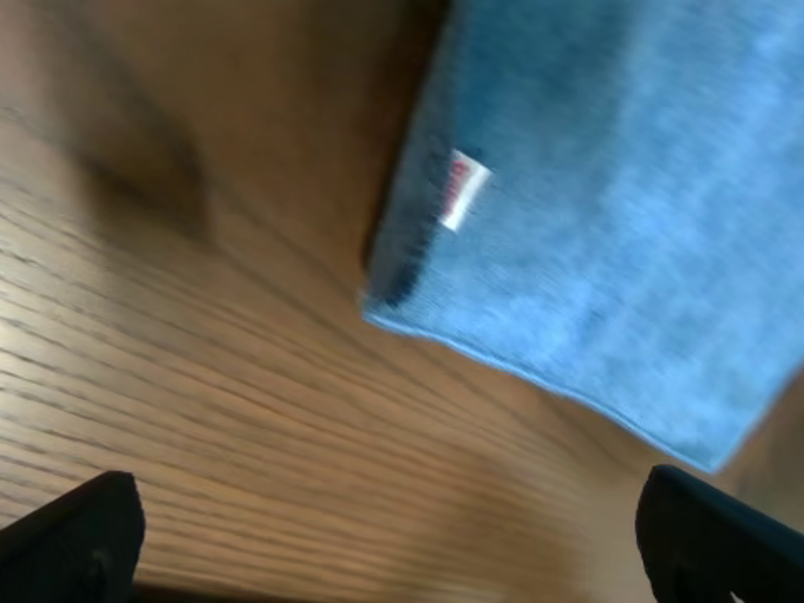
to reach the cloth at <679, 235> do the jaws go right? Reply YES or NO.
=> YES
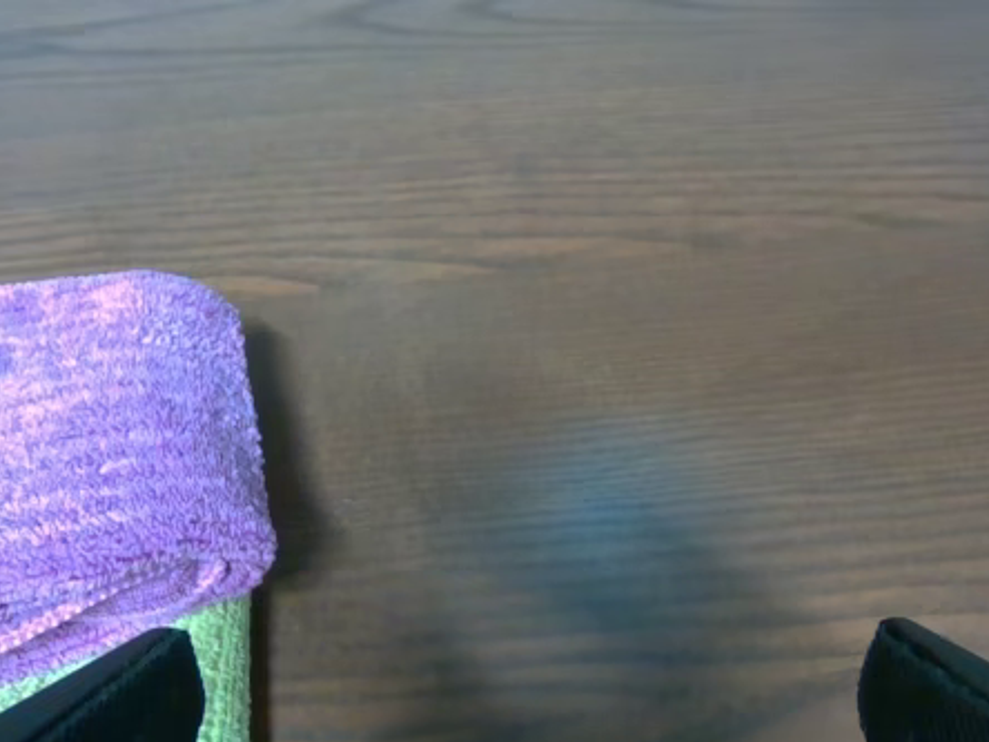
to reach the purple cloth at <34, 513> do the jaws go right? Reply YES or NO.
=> NO
